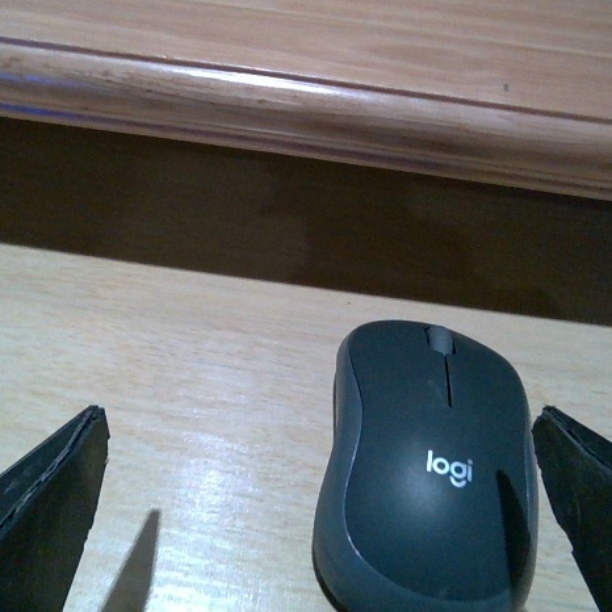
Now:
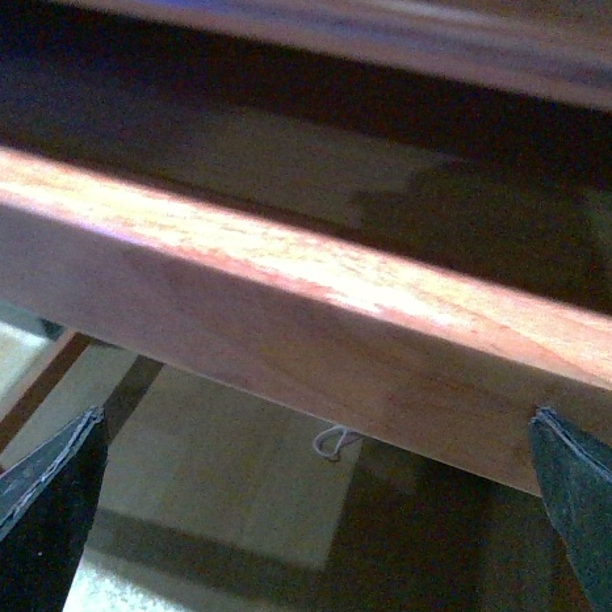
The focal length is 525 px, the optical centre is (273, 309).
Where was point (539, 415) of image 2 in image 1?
on the gripper
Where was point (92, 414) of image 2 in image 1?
on the gripper
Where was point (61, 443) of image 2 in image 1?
on the gripper
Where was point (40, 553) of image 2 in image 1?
on the gripper
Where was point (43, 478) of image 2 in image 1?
on the gripper
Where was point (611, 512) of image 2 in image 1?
on the gripper
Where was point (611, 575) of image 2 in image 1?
on the gripper
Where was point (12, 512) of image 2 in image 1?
on the gripper
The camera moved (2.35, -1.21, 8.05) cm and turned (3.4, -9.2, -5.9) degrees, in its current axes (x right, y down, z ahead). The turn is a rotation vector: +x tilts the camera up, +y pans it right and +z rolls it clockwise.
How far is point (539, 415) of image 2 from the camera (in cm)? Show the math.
Match in image 1: it moves with the camera, so can't triangulate
Depth ≈ 10.0 cm
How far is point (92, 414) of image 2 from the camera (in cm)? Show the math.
Match in image 1: it moves with the camera, so can't triangulate
Depth ≈ 9.5 cm
